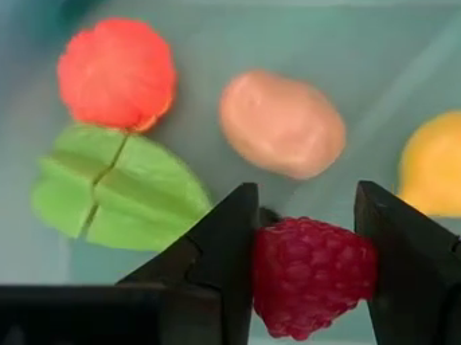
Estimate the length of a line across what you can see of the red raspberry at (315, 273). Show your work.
Physical span ≈ 2.1 cm
Endpoints: (315, 220), (315, 330)
Span in pixels = 330 − 220 = 110 px
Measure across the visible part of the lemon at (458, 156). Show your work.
Physical span ≈ 4.0 cm
Endpoints: (458, 112), (458, 216)
Span in pixels = 216 − 112 = 104 px
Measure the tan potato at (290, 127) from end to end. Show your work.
Physical span ≈ 5.4 cm
Endpoints: (219, 104), (343, 145)
Span in pixels = √((343 − 219)² + (145 − 104)²) = 131 px
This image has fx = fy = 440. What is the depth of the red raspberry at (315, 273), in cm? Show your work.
Depth = focal length × physical span / span in pixels = 440 × 2.1 / 110 = 8.4 cm
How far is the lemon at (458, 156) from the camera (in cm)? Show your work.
Depth = focal length × physical span / span in pixels = 440 × 4.0 / 104 = 16.9 cm
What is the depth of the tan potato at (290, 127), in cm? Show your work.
Depth = focal length × physical span / span in pixels = 440 × 5.4 / 131 = 18.1 cm
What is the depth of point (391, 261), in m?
0.08
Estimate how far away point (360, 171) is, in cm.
21.2
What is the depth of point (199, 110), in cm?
22.0
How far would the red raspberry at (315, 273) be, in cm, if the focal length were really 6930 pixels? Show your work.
Depth = focal length × physical span / span in pixels = 6930 × 2.1 / 110 = 132.3 cm
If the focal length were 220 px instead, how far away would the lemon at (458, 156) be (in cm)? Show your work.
Depth = focal length × physical span / span in pixels = 220 × 4.0 / 104 = 8.5 cm
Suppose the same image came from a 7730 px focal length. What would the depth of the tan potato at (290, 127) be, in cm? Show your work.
Depth = focal length × physical span / span in pixels = 7730 × 5.4 / 131 = 318.6 cm
